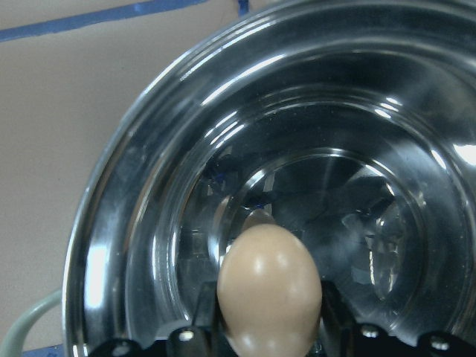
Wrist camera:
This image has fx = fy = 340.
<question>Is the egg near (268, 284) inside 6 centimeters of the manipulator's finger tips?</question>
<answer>yes</answer>
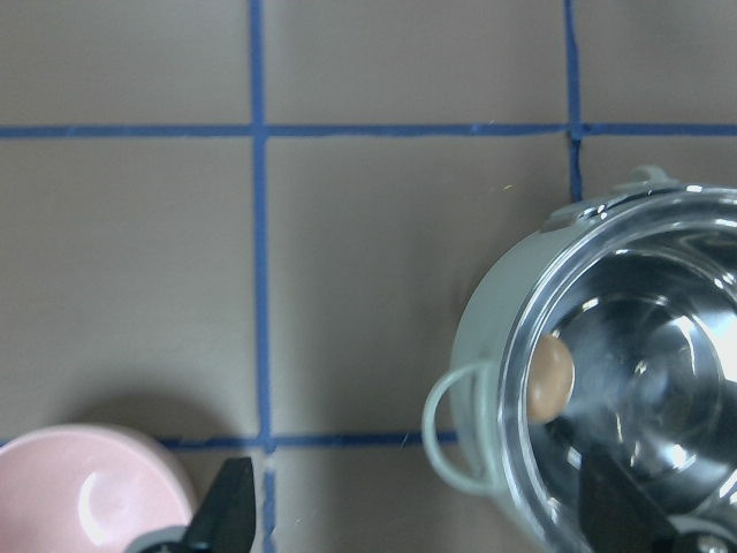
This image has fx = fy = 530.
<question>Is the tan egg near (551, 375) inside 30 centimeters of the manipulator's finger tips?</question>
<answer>yes</answer>
